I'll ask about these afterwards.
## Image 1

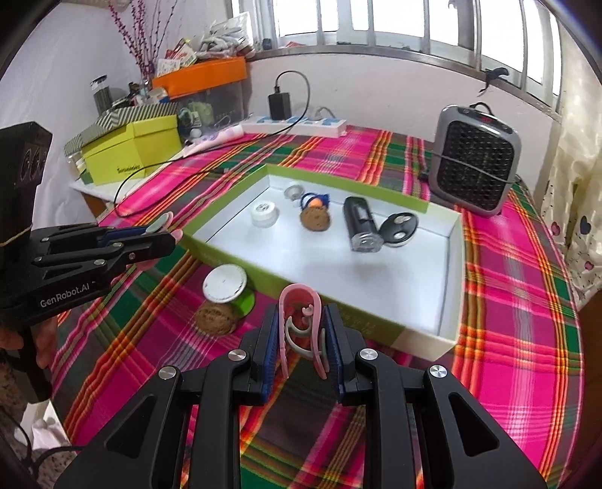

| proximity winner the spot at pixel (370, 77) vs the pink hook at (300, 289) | pink hook at (300, 289) |
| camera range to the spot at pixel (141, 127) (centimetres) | 34.6 |
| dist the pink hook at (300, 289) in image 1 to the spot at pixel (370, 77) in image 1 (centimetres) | 59.6 |
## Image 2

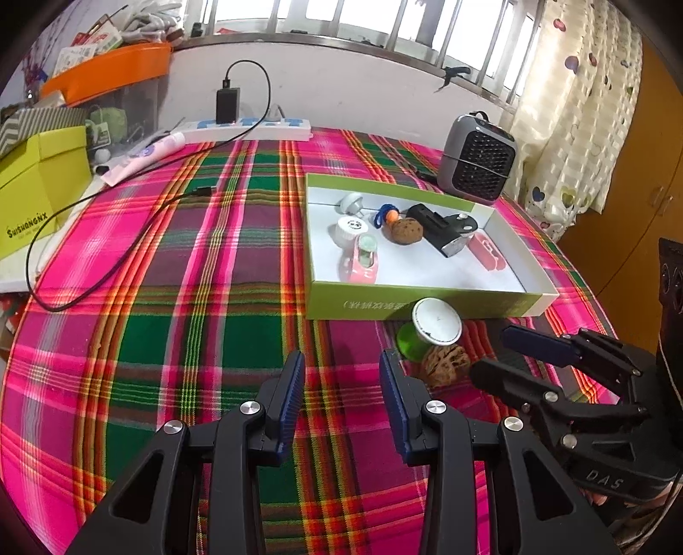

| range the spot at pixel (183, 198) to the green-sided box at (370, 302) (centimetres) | 22.8 |
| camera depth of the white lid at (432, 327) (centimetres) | 14.7 |
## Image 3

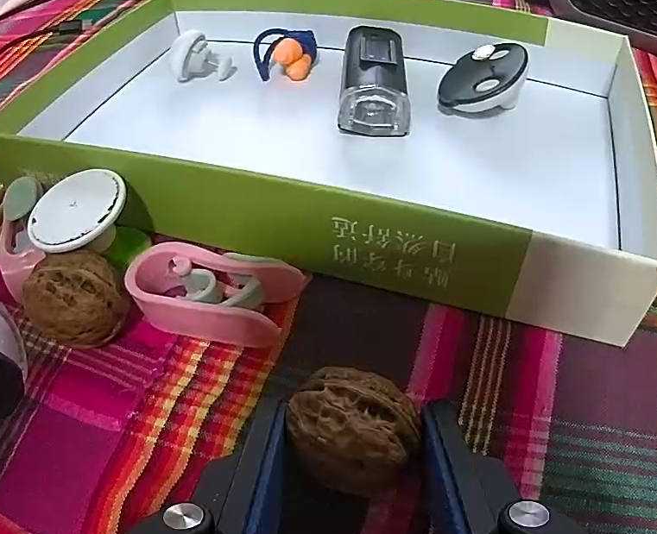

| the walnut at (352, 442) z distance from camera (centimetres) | 10.3 |
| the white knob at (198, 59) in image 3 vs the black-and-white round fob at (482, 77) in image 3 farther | white knob |
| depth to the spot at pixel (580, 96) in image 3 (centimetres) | 22.1 |
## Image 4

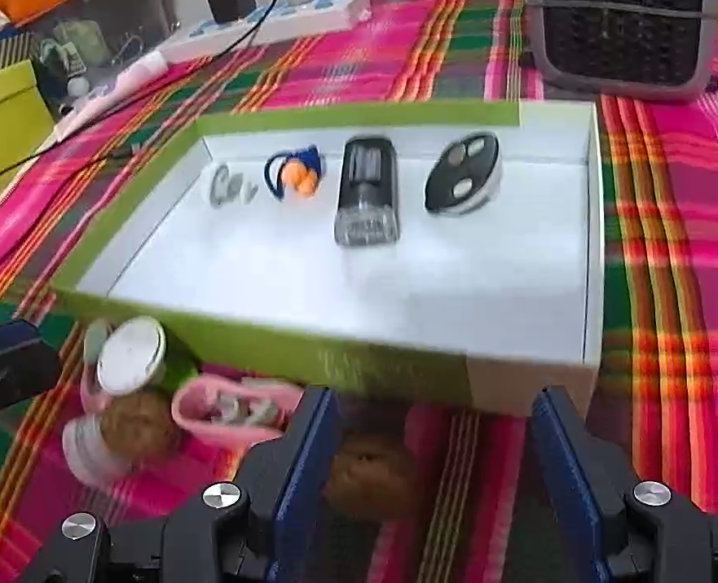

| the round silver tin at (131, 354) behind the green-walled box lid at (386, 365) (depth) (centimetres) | 2.5 |
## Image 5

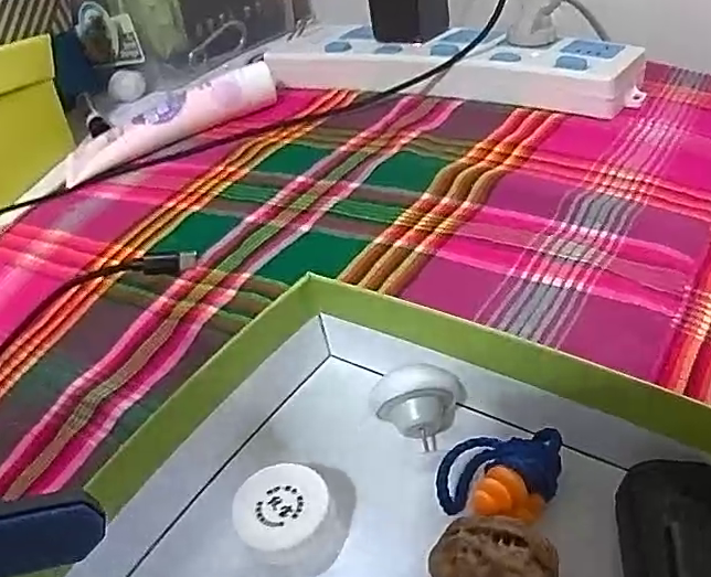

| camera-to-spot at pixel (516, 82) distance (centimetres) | 38.2 |
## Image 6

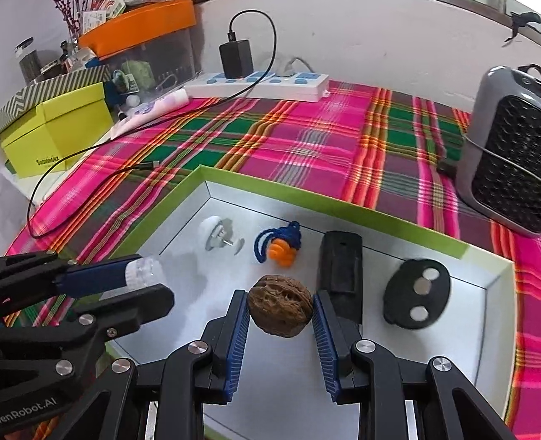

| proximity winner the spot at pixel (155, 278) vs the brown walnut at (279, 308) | brown walnut at (279, 308) |
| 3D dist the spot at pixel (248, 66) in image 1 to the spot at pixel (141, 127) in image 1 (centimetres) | 40.5 |
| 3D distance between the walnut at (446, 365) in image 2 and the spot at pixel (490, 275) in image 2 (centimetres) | 15.7 |
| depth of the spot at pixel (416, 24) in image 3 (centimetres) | 23.2 |
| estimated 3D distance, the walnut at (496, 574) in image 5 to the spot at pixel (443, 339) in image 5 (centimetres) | 7.5 |
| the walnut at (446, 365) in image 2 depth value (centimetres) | 13.6 |
